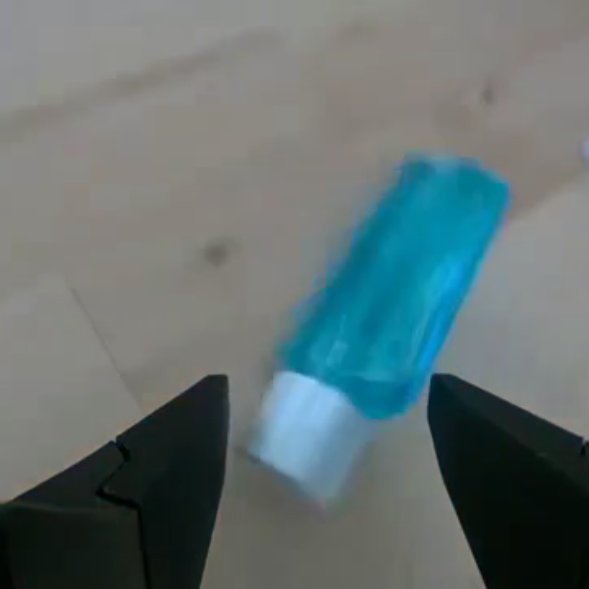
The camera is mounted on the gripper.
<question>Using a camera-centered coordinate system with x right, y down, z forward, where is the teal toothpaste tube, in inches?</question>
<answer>1.1, -0.1, 4.9</answer>
